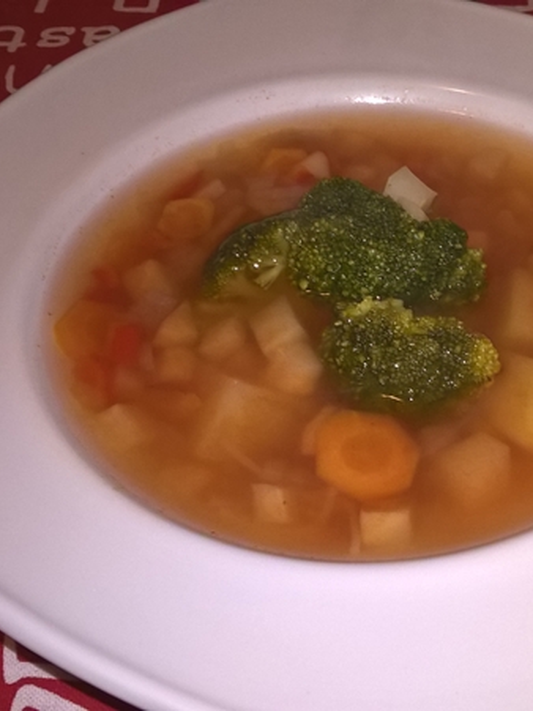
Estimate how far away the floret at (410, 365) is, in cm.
23.6
